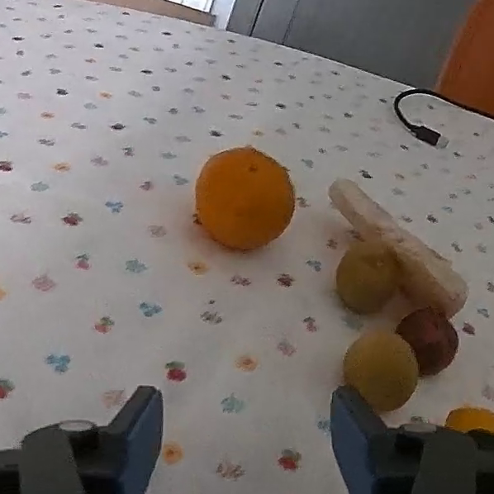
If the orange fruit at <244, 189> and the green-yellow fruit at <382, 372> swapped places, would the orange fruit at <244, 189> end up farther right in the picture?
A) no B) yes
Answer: B
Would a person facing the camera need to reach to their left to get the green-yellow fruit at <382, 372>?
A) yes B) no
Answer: A
